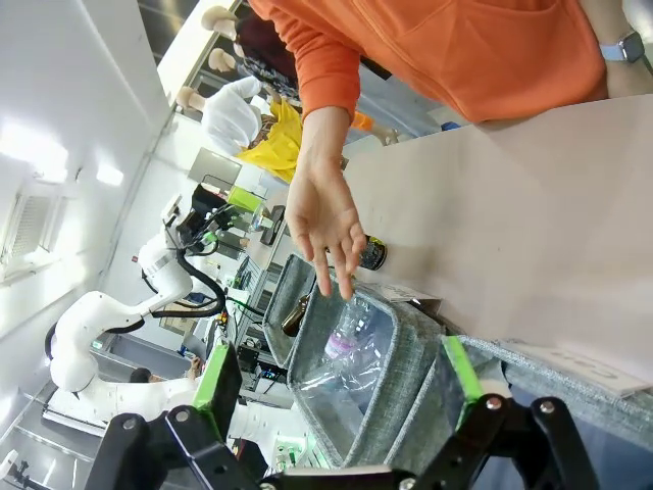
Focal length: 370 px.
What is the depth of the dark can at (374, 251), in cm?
70.3
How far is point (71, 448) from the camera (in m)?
2.126
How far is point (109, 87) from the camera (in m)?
2.736
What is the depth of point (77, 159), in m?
2.704
